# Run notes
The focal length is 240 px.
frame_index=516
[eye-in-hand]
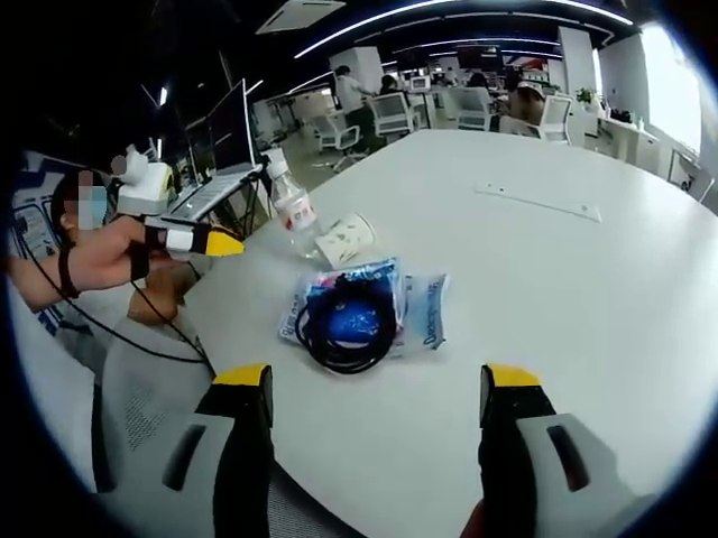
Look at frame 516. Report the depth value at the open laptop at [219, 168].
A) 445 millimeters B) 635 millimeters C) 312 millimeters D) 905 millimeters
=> B
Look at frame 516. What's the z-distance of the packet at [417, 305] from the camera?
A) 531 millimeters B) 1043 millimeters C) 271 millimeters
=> C
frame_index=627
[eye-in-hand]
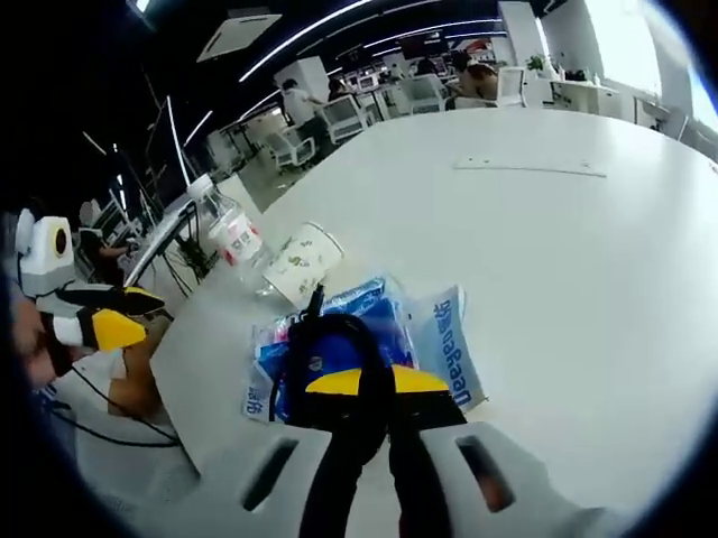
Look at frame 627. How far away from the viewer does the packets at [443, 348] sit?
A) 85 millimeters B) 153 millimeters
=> B
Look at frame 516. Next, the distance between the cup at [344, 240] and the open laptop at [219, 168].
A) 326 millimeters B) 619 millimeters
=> B
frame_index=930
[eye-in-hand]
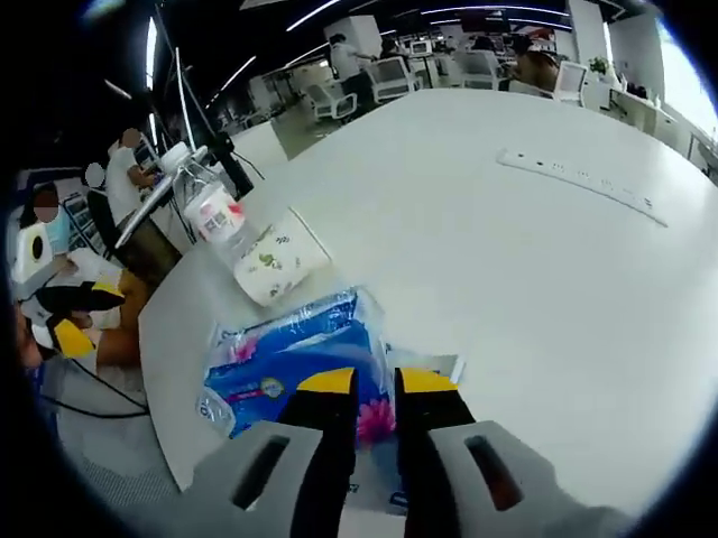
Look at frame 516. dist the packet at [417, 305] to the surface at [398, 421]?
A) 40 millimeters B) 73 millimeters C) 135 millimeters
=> C
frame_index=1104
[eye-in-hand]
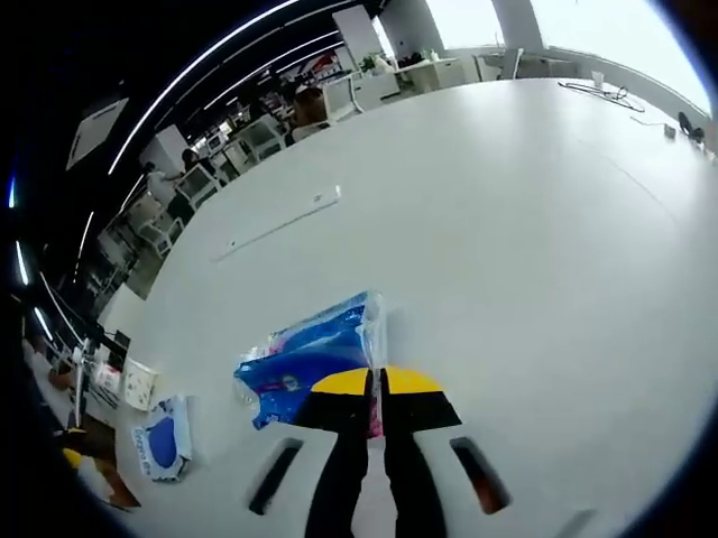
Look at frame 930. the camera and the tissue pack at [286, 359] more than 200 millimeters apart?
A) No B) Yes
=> A
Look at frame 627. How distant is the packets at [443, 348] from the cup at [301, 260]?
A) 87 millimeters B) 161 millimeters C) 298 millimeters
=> B
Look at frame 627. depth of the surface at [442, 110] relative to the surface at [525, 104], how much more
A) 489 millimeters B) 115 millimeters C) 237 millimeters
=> A
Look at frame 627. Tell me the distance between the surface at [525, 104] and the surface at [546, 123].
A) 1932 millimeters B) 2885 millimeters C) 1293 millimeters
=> A
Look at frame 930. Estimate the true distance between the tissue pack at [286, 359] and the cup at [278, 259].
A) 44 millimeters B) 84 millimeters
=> B
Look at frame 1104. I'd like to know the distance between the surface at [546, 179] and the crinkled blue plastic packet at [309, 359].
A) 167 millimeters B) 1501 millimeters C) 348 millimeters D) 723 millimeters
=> C
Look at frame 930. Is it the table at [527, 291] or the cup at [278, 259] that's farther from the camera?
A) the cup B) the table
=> A
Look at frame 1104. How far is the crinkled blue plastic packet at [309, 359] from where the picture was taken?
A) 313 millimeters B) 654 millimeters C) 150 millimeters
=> C
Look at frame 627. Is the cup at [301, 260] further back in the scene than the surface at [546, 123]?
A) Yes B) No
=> B
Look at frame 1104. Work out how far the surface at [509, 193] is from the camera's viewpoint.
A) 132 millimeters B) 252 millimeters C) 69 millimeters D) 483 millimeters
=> B
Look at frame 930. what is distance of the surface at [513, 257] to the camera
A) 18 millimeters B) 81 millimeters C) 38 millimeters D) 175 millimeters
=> D
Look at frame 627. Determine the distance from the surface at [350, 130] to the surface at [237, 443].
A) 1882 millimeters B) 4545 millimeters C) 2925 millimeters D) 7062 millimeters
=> C
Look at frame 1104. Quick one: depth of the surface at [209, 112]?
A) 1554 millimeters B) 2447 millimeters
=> B
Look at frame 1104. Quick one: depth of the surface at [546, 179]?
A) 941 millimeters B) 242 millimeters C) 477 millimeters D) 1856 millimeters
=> B
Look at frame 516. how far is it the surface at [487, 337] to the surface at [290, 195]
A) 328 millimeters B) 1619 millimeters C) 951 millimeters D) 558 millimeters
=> A
